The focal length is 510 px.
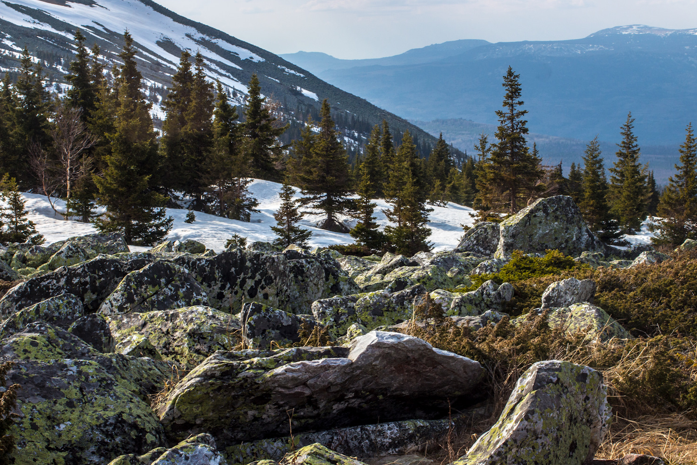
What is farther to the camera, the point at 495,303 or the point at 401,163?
the point at 401,163

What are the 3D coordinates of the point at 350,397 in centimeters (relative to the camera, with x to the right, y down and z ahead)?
(2, 144, 440)

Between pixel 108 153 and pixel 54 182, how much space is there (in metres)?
5.81

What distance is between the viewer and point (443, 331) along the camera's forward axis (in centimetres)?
579

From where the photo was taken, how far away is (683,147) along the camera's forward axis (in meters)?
43.0

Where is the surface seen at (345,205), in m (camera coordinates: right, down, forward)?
(-0.16, -1.79, 34.39)

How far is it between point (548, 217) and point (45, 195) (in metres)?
33.5

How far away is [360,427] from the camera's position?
4522 millimetres

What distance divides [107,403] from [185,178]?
3474 centimetres

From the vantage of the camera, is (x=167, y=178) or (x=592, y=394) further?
(x=167, y=178)

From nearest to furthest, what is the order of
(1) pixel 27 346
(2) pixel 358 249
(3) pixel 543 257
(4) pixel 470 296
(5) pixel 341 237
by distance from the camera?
(1) pixel 27 346, (4) pixel 470 296, (3) pixel 543 257, (2) pixel 358 249, (5) pixel 341 237

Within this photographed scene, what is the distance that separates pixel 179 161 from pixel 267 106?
35.1ft

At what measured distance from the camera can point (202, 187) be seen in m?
36.9

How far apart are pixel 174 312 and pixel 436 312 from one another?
10.4 ft

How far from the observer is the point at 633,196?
147 ft

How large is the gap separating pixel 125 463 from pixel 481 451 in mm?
2338

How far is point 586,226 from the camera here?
57.7 ft

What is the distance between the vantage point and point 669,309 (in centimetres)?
752

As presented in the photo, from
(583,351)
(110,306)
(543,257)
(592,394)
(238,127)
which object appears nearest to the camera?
(592,394)

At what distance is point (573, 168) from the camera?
5446cm

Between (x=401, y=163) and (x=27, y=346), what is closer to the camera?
(x=27, y=346)

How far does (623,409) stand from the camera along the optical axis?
15.9 ft

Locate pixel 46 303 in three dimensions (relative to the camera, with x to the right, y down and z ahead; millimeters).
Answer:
(-3814, 902, 6584)
